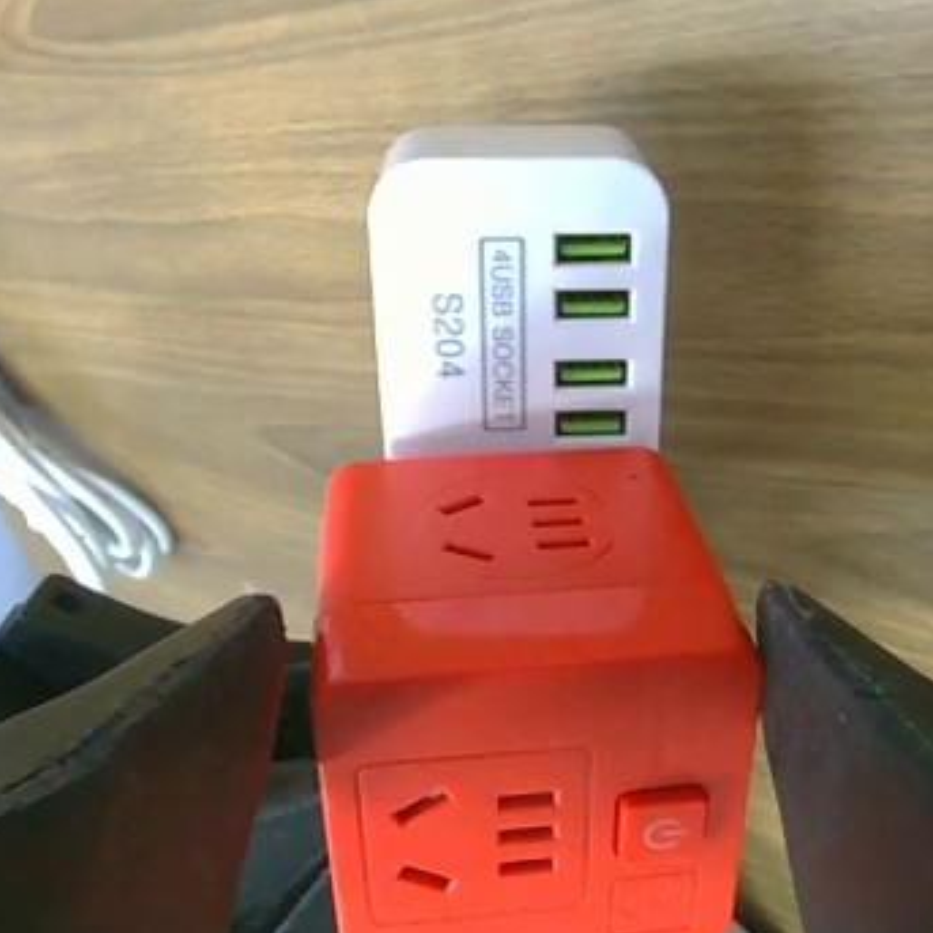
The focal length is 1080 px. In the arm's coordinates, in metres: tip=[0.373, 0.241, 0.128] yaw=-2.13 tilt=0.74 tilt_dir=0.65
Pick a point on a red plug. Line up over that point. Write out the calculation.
Red plug: at (539, 670)
Where the gripper would land: (637, 518)
Offset right in the image ≈ 0.013 m (measured parallel to the ground, though from here the point appears left of the landing spot)
Offset up in the image ≈ 0.004 m
Image right, in the arm's axes = (cos(yaw), sin(yaw)) = (cos(-2.13), sin(-2.13)) = (-0.531, -0.848)
Image up, in the arm's axes = (-sin(yaw), cos(yaw)) = (0.848, -0.531)
Move = offset right × image right + offset up × image up = 0.013 × (-0.531, -0.848) + 0.004 × (0.848, -0.531) = (-0.004, -0.013) m
Target = tip + move = (0.373, 0.241) + (-0.004, -0.013) = (0.369, 0.228) m
Length of the move = √((-0.004)² + (-0.013)²) = 0.014 m
Lined up to begin with (within 0.02 m)? 0.014 < 0.02, so yes
